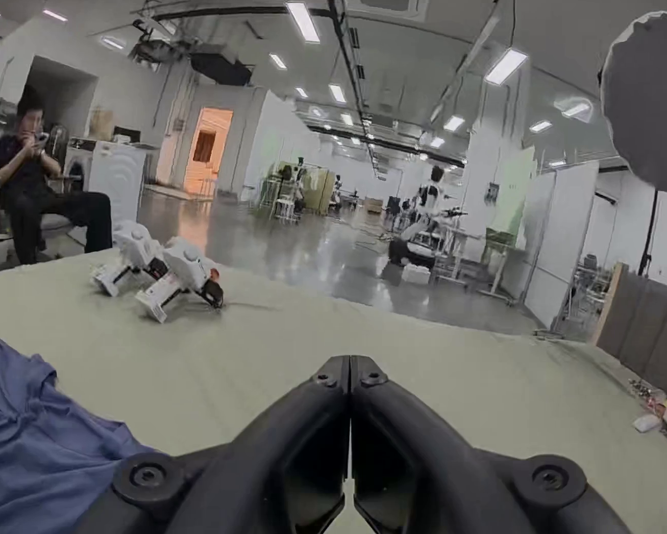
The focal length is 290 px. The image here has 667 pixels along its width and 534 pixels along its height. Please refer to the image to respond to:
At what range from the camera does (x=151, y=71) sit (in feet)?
17.057

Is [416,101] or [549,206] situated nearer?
[549,206]

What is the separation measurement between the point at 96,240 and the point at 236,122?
6083mm

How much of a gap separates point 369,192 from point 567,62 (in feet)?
18.790

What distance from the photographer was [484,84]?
482.3 cm

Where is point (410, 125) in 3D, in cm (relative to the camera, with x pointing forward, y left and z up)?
(693.9, -204.5, 378.0)

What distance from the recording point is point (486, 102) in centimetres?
487.2

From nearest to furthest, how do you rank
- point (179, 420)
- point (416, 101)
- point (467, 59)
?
point (179, 420) → point (467, 59) → point (416, 101)

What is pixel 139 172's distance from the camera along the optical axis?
6.765 ft

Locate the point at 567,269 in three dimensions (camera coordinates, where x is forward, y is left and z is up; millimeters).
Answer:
(2175, -2228, -95)

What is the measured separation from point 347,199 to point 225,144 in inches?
132.98

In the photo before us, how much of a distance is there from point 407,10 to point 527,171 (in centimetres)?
257.8

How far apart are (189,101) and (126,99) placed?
1725 mm

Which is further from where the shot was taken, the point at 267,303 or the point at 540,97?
the point at 540,97

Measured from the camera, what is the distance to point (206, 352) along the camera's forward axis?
1.755 ft

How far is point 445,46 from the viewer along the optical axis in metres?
4.767

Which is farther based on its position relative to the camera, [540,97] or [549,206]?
[540,97]

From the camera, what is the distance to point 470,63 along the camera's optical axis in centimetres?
438.6

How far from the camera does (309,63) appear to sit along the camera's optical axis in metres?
6.111

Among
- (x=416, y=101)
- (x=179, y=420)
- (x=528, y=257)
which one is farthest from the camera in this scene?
(x=416, y=101)

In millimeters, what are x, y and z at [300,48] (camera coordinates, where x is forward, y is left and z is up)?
(5637, 891, 5256)

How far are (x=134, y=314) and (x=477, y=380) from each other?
828mm

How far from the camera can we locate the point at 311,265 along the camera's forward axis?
3.268 meters
